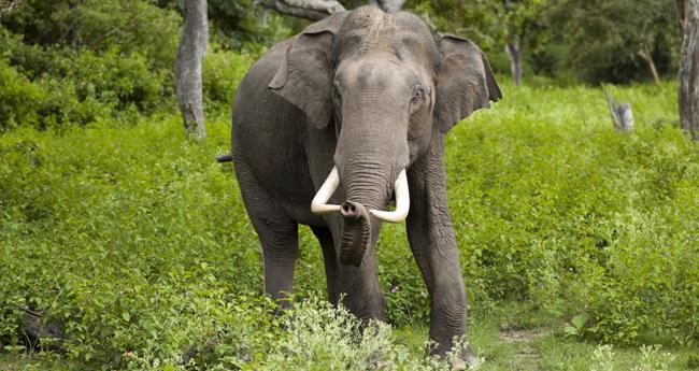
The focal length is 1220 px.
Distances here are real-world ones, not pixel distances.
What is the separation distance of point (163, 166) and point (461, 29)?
19388 millimetres

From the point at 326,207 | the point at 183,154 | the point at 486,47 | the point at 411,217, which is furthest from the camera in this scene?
the point at 486,47

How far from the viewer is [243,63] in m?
23.1

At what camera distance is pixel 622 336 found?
25.5 feet

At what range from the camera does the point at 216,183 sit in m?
11.6

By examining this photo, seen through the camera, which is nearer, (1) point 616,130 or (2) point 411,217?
(2) point 411,217

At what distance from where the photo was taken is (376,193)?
6027 mm

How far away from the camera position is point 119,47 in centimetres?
2148

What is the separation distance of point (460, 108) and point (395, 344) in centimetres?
151

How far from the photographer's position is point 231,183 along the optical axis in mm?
11602

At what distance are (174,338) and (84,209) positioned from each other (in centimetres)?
449

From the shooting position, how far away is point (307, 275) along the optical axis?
29.7 ft

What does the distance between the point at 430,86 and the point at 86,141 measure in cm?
958

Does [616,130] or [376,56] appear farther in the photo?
[616,130]

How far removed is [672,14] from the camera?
42.2 metres

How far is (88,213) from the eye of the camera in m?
10.0

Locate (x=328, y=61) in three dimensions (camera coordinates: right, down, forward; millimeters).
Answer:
(-121, -713, 7012)

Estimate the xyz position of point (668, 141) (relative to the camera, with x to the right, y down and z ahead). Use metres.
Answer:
(3.65, -0.50, 13.92)

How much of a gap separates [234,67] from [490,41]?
1217cm

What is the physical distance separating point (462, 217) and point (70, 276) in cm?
377

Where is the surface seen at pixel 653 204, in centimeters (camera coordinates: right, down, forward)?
(273, 17, 1094)

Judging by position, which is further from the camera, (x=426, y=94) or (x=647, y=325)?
(x=647, y=325)

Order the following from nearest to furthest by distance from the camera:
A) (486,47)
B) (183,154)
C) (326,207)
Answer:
(326,207) < (183,154) < (486,47)
